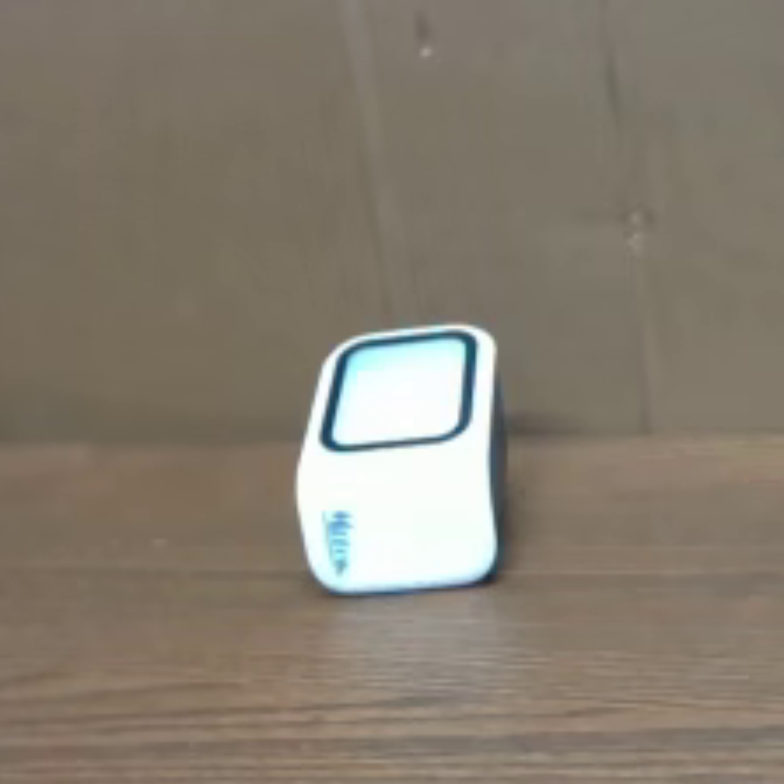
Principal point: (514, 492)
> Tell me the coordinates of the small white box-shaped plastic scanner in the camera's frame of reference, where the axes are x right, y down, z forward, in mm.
(-51, -31, 528)
